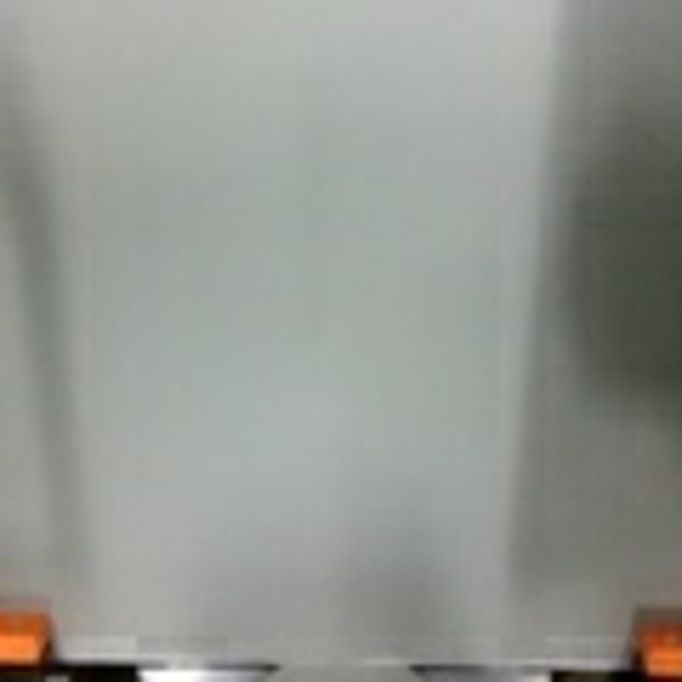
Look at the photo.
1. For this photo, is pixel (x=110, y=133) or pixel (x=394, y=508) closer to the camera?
pixel (x=110, y=133)
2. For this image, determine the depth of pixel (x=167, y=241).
32.1 centimetres
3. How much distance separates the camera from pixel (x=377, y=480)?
35.6 centimetres
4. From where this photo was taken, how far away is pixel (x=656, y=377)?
33.8 centimetres
